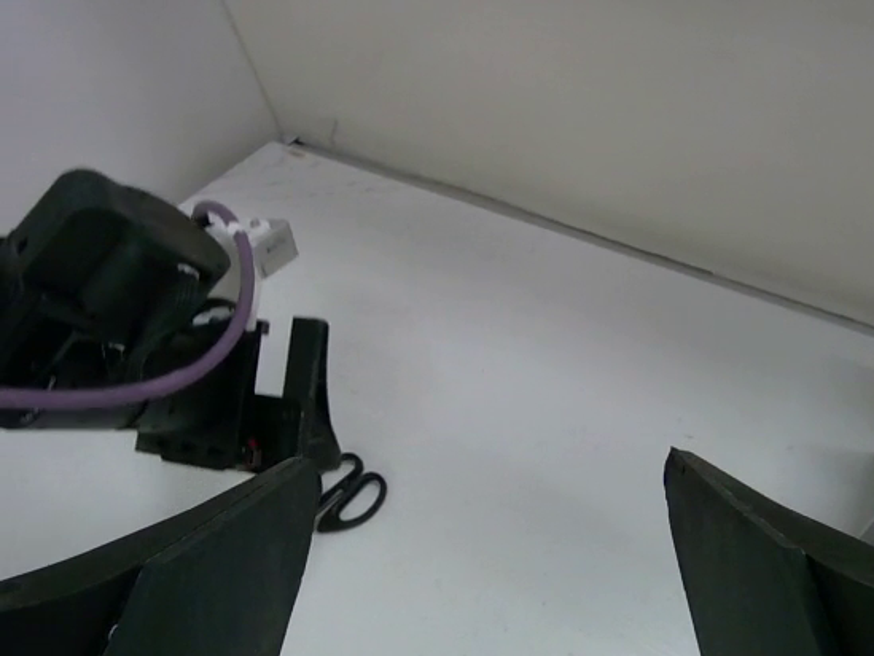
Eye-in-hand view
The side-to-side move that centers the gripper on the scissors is 12 cm left.
